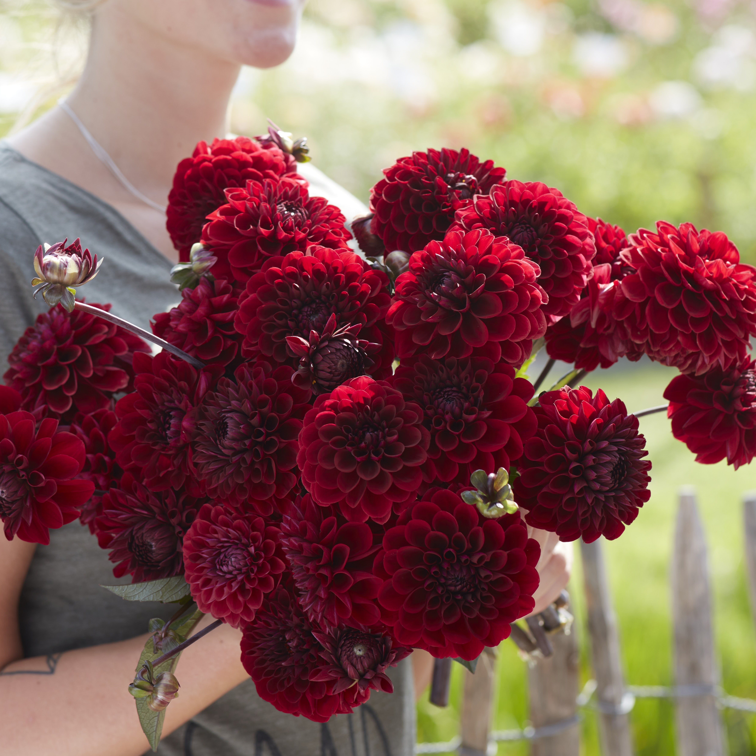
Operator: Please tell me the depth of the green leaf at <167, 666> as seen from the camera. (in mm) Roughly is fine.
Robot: Somewhere near 742 mm.
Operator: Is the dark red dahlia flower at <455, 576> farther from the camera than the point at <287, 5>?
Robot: no
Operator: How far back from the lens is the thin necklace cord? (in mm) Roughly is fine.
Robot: Depth: 1112 mm.
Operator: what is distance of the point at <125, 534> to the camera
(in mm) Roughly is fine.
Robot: Looks like 735 mm.
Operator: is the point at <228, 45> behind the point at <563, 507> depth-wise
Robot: yes
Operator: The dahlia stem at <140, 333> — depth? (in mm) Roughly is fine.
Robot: That's 715 mm.
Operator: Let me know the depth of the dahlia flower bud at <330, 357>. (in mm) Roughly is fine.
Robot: Roughly 671 mm from the viewpoint.
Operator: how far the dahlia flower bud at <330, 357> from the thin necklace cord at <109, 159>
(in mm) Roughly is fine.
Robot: Looks like 540 mm.
